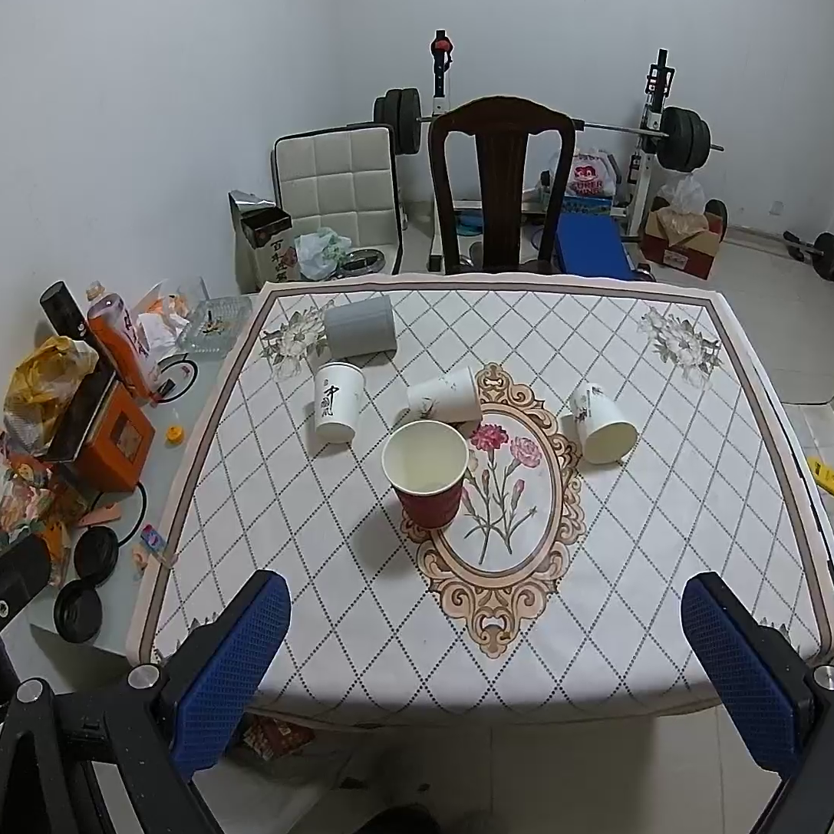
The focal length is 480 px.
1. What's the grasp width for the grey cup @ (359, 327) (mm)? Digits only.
104
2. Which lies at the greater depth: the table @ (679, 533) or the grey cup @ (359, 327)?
grey cup
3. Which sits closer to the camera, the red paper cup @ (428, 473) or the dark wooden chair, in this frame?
red paper cup
